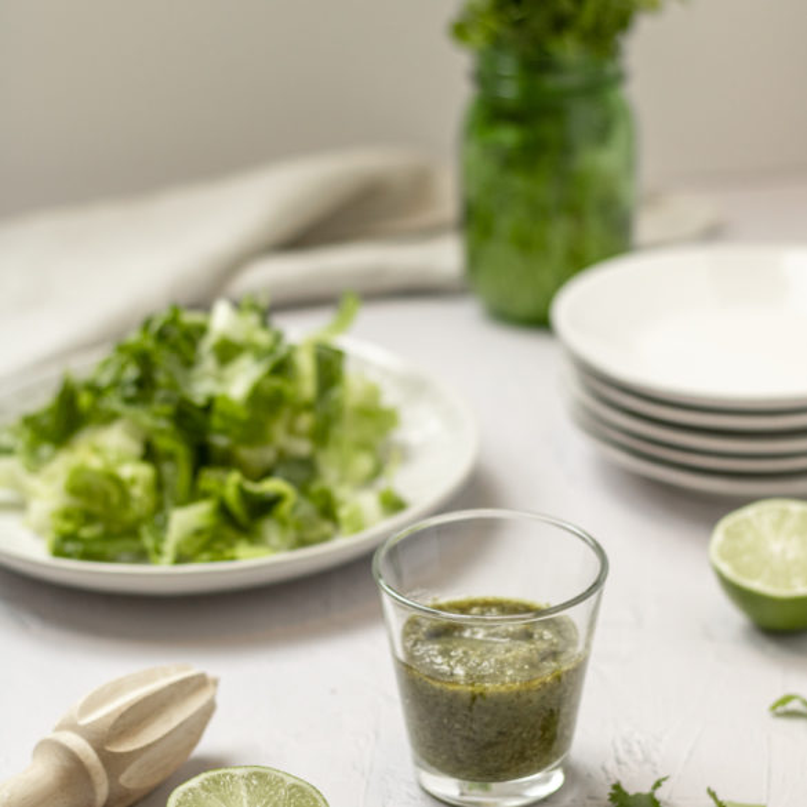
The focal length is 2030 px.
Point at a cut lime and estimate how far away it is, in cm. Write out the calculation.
Pixel: (246, 789)
Edges: (175, 789), (322, 795)
Apparent span = √((322 - 175)² + (795 - 789)²) = 147 px
Real span ≈ 4.5 cm
Distance = focal length × real span / apparent span = 2030 × 4.5 / 147 = 62.1 cm
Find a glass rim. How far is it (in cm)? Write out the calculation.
Pixel: (500, 516)
Edges: (373, 563), (607, 563)
Apparent span = 607 - 373 = 234 px
Real span ≈ 7.6 cm
Distance = focal length × real span / apparent span = 2030 × 7.6 / 234 = 65.9 cm
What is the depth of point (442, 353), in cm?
104.9
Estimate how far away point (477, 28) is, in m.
1.008
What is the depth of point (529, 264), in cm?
104.0
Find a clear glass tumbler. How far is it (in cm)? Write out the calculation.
Pixel: (491, 649)
Edges: (489, 806), (491, 511)
Apparent span = √((491 - 489)² + (806 - 511)²) = 295 px
Real span ≈ 9.3 cm
Distance = focal length × real span / apparent span = 2030 × 9.3 / 295 = 64.0 cm
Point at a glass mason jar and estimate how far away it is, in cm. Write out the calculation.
Pixel: (544, 177)
Edges: (522, 320), (563, 58)
Apparent span = √((563 - 522)² + (320 - 58)²) = 265 px
Real span ≈ 13.4 cm
Distance = focal length × real span / apparent span = 2030 × 13.4 / 265 = 102.6 cm
